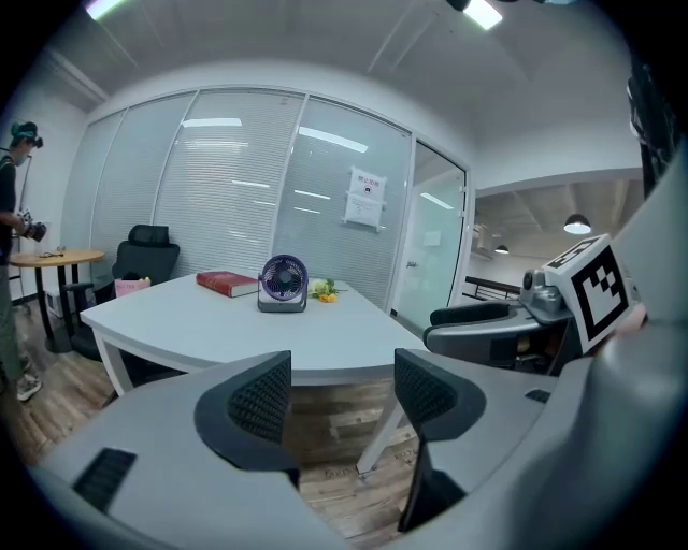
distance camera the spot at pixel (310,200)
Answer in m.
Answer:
The camera sees the spot at pixel (310,200) at a depth of 1.218 metres.
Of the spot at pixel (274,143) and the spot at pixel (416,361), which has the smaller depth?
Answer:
Comparing the spot at pixel (274,143) and the spot at pixel (416,361), the smaller distance from the camera belongs to the spot at pixel (416,361).
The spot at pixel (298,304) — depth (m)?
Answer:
The depth of the spot at pixel (298,304) is 0.564 metres.
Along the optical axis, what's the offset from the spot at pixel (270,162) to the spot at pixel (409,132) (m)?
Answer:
Along the optical axis, the spot at pixel (409,132) is offset behind the spot at pixel (270,162) by 0.288 metres.
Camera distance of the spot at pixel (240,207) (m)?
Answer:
From where the picture was taken, the spot at pixel (240,207) is about 1.064 metres away.
